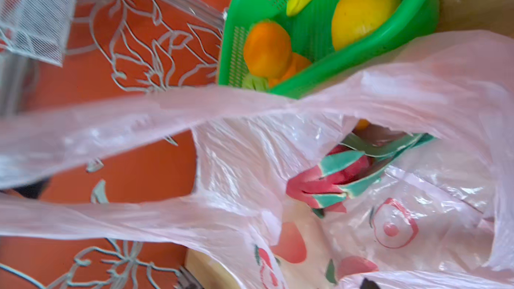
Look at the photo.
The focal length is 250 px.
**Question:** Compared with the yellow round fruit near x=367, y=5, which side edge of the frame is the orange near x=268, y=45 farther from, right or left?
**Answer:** right

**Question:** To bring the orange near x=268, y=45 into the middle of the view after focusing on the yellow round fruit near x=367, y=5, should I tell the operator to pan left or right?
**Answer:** left

